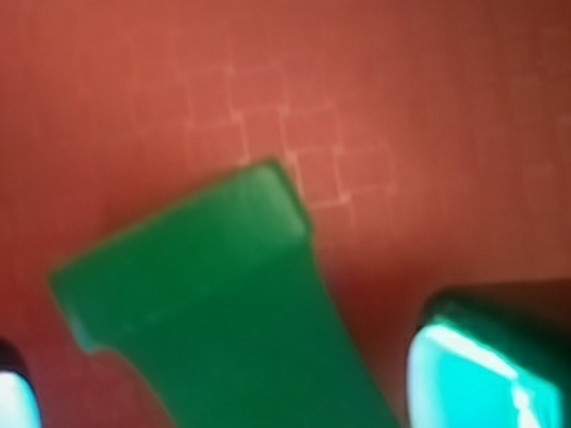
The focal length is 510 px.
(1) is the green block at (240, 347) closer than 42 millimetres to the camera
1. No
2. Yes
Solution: 1. No
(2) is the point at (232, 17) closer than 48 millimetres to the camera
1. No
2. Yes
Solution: 1. No
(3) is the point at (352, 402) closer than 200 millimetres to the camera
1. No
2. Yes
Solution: 2. Yes
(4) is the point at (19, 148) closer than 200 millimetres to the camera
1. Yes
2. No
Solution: 1. Yes
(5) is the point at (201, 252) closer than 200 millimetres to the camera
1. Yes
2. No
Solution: 1. Yes
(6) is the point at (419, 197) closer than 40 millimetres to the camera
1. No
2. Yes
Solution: 1. No
